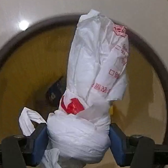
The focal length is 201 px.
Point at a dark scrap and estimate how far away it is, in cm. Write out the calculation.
Position in the image: (55, 92)
Edges: (50, 103), (62, 76)
Apparent size = √((62 - 50)² + (103 - 76)²) = 30 px
Physical size ≈ 6.5 cm
Depth = focal length × physical size / apparent size = 201 × 6.5 / 30 = 43.5 cm
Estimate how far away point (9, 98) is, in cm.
28.5
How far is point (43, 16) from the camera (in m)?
0.790
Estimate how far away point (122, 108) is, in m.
0.387
